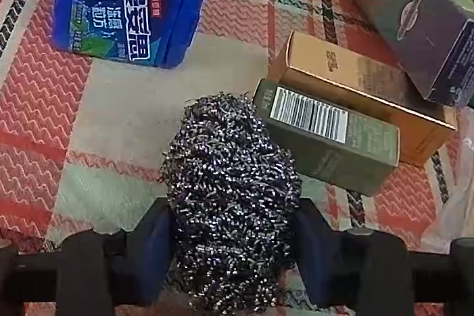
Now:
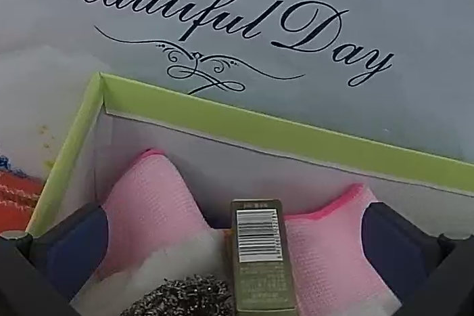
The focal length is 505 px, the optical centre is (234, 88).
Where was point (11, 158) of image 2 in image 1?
out of view
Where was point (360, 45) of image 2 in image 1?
out of view
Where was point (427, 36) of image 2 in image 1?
out of view
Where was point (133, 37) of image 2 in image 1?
out of view
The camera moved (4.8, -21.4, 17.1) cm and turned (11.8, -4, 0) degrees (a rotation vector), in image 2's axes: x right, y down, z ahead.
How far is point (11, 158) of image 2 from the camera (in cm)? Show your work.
Match in image 1: out of view, so can't triangulate
Depth: about 28.5 cm
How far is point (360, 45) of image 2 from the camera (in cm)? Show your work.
Match in image 1: out of view, so can't triangulate
Depth: about 22.3 cm
